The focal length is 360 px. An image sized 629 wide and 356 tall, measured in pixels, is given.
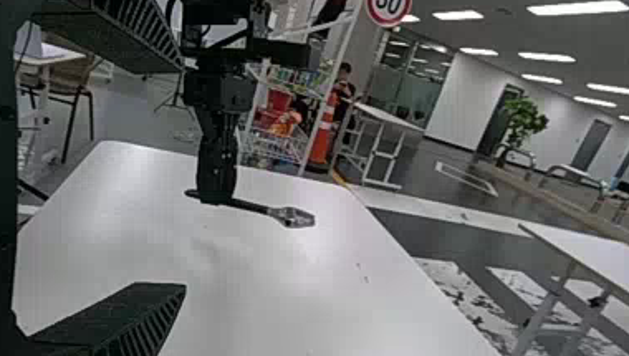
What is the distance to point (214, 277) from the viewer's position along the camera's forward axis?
452 mm

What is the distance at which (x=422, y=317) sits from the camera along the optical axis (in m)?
0.507

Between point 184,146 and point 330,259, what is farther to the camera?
point 184,146

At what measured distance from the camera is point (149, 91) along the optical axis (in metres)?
4.843

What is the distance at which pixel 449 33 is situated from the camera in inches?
226.80

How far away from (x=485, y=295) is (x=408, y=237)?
2.280ft

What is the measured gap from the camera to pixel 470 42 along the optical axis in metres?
5.873

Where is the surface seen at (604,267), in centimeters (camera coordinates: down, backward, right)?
(26.3, -103.9, 85.4)

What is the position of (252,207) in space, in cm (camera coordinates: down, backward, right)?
(3.9, -47.4, -8.1)

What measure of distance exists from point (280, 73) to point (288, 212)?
3.169 feet

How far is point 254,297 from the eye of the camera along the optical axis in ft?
1.440

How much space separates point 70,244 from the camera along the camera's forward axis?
0.426 m

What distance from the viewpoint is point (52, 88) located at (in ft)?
7.104

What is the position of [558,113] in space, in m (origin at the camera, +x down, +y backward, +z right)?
(-1.104, -6.039, 4.170)

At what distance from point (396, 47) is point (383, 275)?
588.6 cm

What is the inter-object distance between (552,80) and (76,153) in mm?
6779

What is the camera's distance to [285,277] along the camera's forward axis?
500mm

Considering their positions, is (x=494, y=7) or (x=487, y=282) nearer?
(x=487, y=282)

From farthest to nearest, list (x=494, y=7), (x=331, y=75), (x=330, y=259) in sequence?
1. (x=494, y=7)
2. (x=331, y=75)
3. (x=330, y=259)

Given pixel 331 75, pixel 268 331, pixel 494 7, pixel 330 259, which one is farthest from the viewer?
pixel 494 7

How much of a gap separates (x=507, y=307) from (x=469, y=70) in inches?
186.13

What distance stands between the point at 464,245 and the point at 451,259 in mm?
422

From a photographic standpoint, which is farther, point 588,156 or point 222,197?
point 588,156
